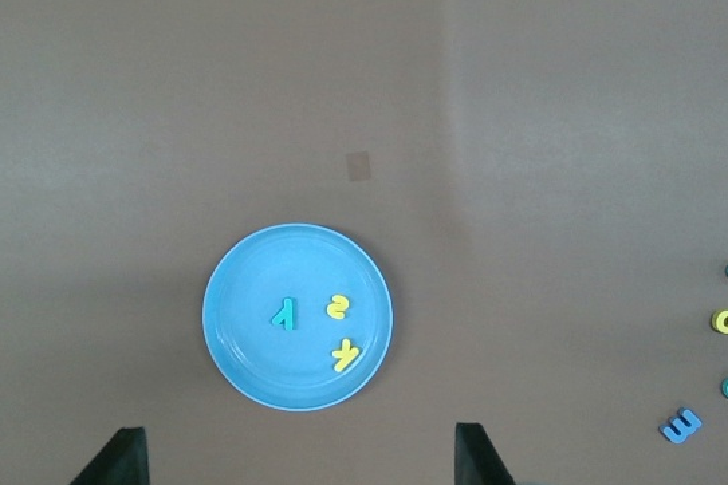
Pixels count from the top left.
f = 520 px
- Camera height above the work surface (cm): 55
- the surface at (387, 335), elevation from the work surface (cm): 2
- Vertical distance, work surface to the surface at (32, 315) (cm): 0
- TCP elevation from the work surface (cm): 39
